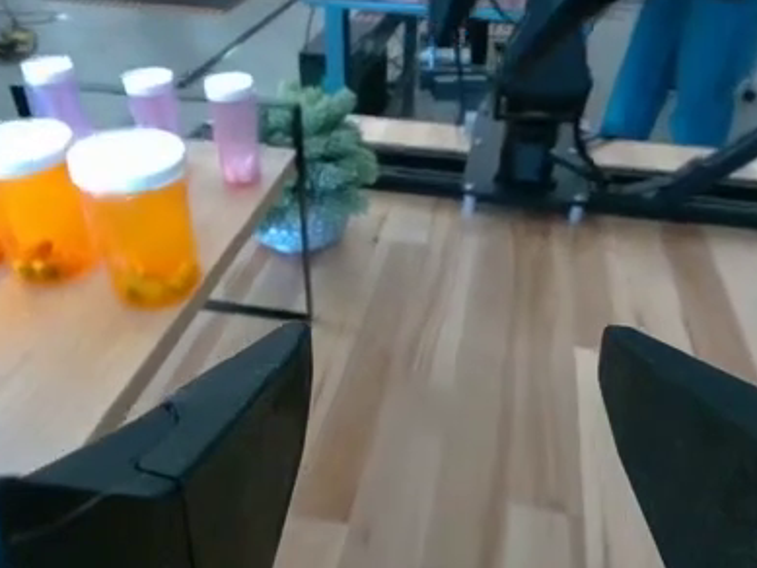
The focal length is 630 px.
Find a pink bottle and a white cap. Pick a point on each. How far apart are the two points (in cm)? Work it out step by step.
Pink bottle: pixel (226, 86), depth ~ 35.3 cm
White cap: pixel (127, 162), depth ~ 25.6 cm
Gap in the image plane ~ 5.7 cm
Depth gap = 35.3 - 25.6 = 9.7 cm
Total distance = sqrt(gap in the image plane**2 + depth gap**2) = sqrt(5.7**2 + 9.7**2) = 11.3 cm
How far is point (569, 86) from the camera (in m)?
0.58
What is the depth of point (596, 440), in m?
0.41
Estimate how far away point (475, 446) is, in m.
0.40
